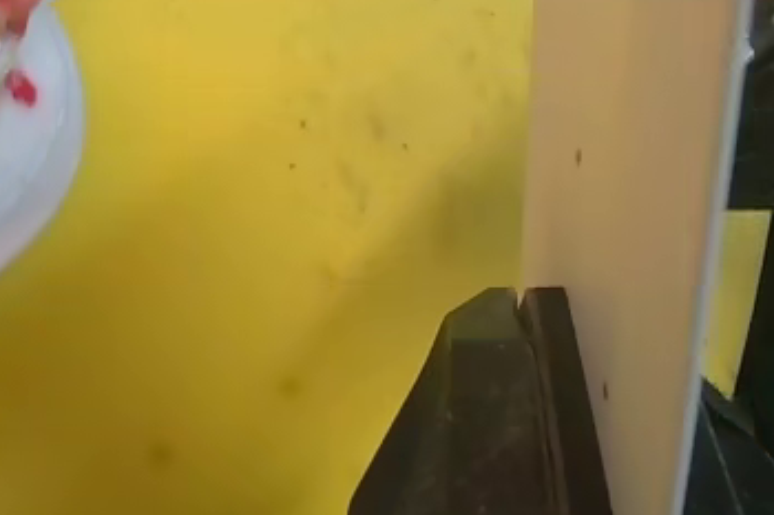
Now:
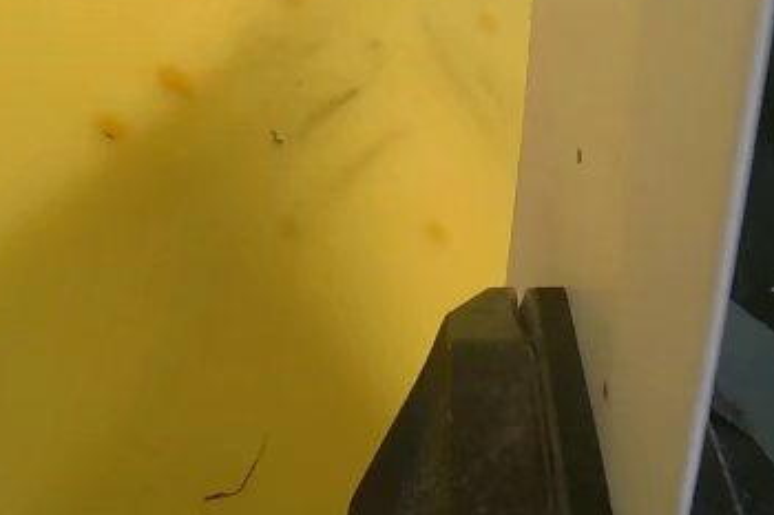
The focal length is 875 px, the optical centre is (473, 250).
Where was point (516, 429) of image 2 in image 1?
on the gripper
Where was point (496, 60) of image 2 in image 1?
hidden
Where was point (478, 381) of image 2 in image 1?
on the gripper
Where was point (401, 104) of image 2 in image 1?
out of view
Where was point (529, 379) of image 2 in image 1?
on the gripper
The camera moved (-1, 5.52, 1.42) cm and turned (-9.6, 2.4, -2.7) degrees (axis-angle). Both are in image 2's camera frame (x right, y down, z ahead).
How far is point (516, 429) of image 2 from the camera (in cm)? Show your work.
Match in image 1: it moves with the camera, so can't triangulate
Depth by eye: about 6.7 cm
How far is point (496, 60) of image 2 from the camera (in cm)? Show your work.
Match in image 1: hidden, so can't triangulate
Depth by eye: about 20.1 cm
